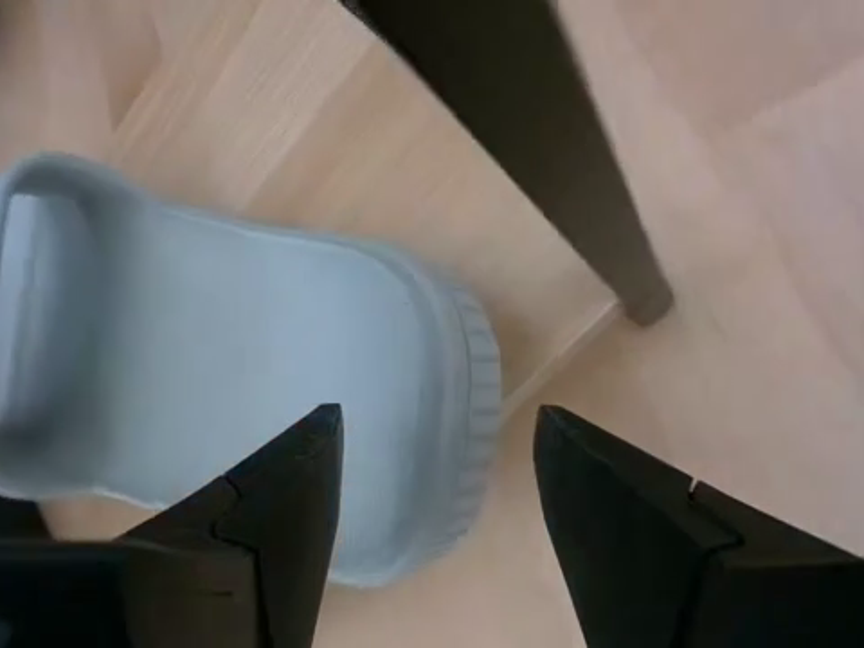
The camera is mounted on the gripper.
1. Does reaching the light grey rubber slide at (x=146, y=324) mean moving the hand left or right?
To center on the light grey rubber slide at (x=146, y=324), the arm must translate left.
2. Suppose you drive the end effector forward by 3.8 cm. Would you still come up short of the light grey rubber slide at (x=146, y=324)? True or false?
true
